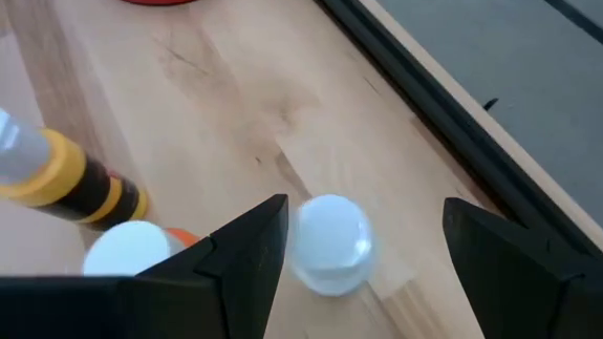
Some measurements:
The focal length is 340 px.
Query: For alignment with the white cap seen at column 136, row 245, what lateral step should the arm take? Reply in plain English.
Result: 0.074m to the left.
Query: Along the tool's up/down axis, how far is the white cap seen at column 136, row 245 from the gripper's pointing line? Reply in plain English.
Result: You need 0.010m down.
